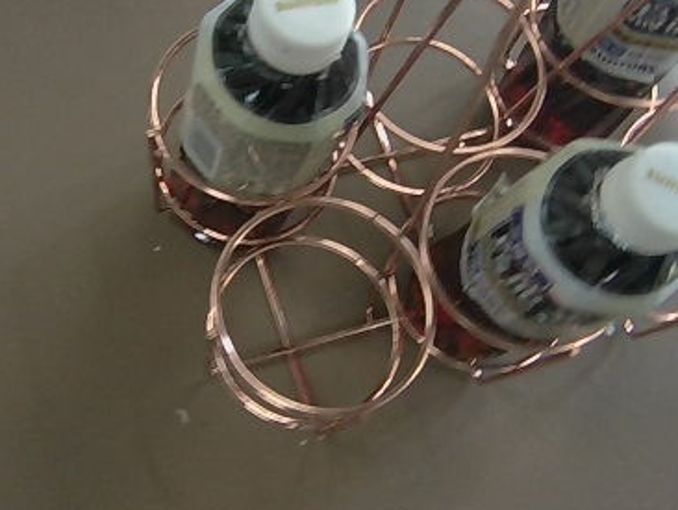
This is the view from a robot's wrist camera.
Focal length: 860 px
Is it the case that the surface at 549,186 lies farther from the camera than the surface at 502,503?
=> no
